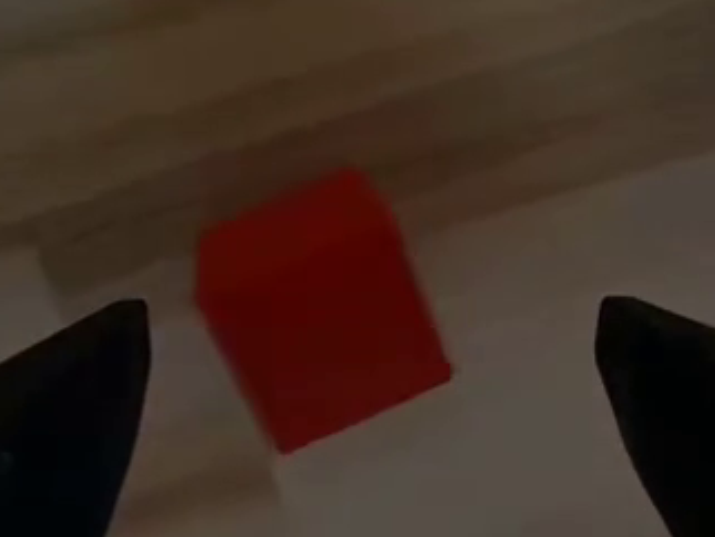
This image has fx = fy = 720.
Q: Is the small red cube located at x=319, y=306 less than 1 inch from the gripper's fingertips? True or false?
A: true
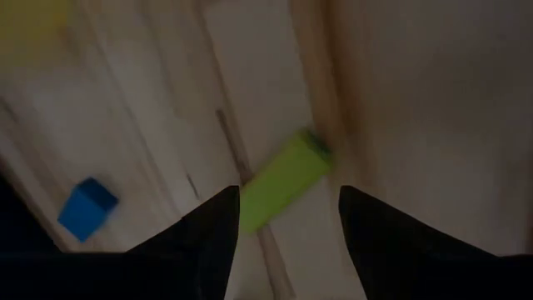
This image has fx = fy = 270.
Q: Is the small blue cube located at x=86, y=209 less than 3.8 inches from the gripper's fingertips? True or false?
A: false
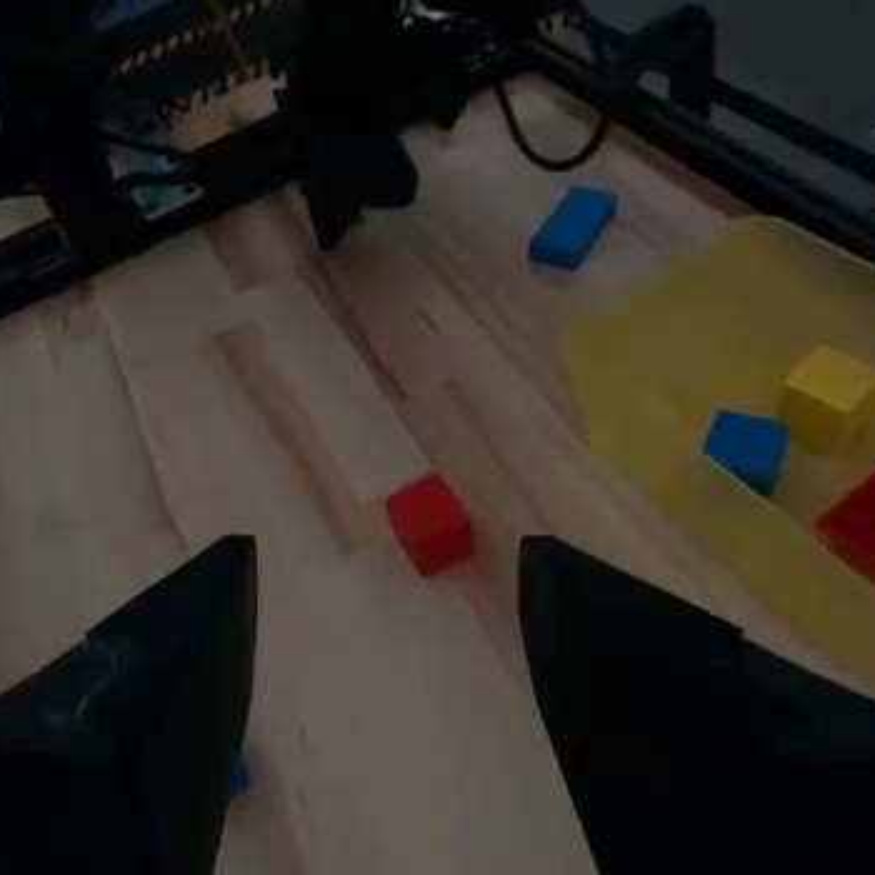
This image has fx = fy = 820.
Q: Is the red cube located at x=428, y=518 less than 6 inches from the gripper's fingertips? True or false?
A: false
